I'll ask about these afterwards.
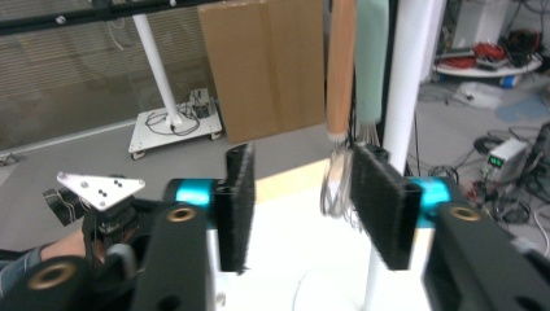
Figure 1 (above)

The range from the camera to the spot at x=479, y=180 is 1.43 m.
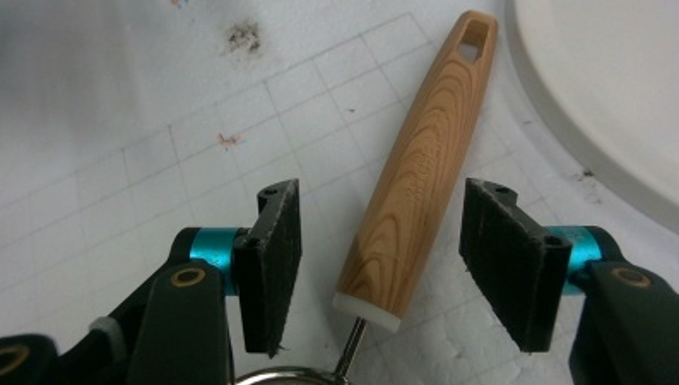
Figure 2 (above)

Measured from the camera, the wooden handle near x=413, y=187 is 0.11 m away.
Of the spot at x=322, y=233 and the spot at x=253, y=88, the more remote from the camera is the spot at x=253, y=88.
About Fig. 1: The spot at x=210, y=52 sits 1.64 m from the camera.
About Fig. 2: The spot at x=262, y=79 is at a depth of 0.17 m.
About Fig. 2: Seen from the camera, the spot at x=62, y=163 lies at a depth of 0.17 m.
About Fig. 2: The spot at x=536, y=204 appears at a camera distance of 0.12 m.
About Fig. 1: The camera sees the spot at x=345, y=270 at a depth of 0.44 m.
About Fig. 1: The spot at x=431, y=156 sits 1.67 m from the camera.
